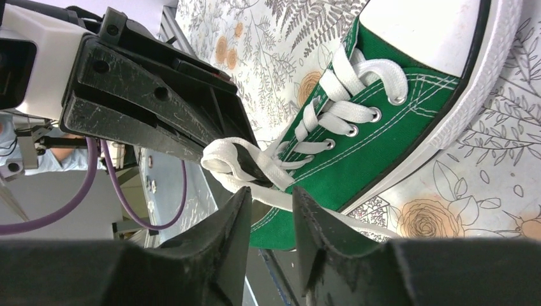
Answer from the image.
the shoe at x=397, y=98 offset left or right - 6.8 cm right.
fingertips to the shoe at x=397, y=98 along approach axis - 3.8 cm.
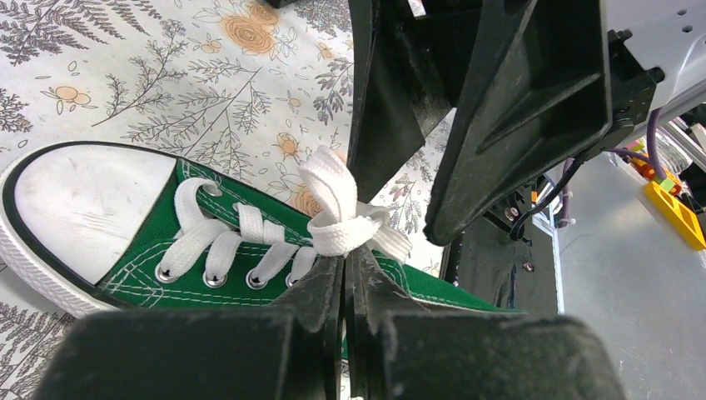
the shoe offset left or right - 8.7 cm left.
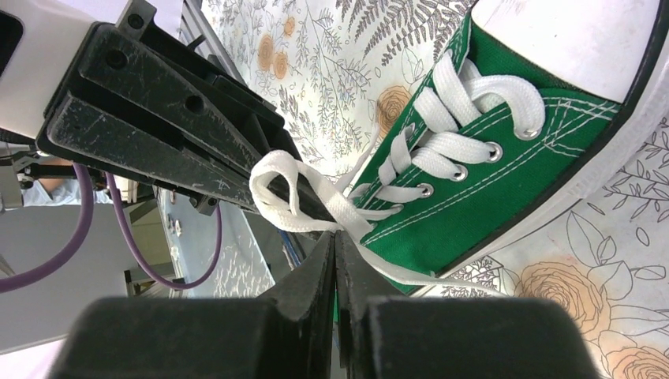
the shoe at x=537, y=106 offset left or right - 7.5 cm right.
